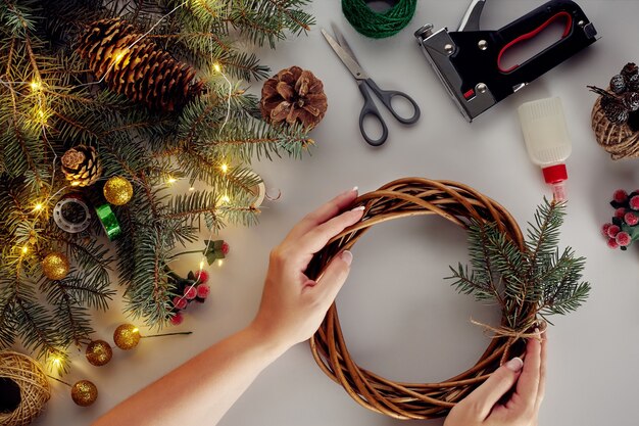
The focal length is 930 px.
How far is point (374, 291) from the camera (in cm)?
105.9
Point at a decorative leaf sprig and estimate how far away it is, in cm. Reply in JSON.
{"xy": [524, 270], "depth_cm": 95.7}
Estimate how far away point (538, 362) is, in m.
0.969
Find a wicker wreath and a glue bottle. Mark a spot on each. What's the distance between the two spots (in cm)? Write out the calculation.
Wicker wreath: pixel (331, 331), depth ≈ 100.4 cm
Glue bottle: pixel (547, 141), depth ≈ 103.8 cm
Offset in the image plane ≈ 31.9 cm
Depth offset = 103.8 − 100.4 = 3.4 cm
Distance = √(offset in the image plane² + depth offset²) = √(31.9² + 3.4²) = 32.1 cm
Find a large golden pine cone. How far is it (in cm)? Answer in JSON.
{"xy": [138, 66], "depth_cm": 98.7}
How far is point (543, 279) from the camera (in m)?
0.944
